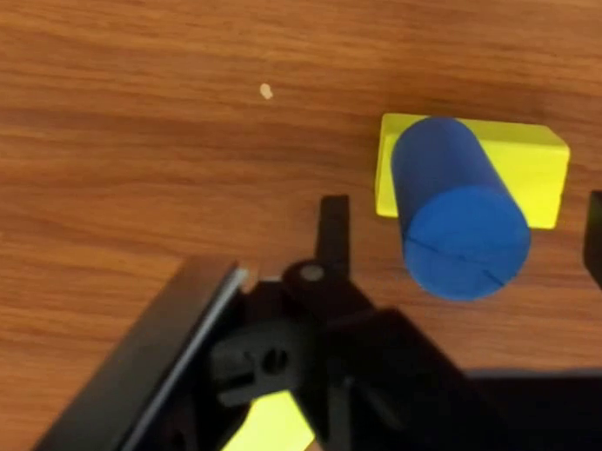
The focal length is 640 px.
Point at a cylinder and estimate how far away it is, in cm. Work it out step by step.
Position in the image: (463, 224)
Opposite edges: (402, 239), (500, 179)
Apparent size = sqrt((500 - 402)^2 + (239 - 179)^2) = 115 px
Physical size: about 2.8 cm
Depth = focal length * physical size / apparent size = 640 * 2.8 / 115 = 15.6 cm
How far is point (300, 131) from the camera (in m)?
0.24
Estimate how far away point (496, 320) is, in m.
0.26
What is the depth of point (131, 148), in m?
0.24
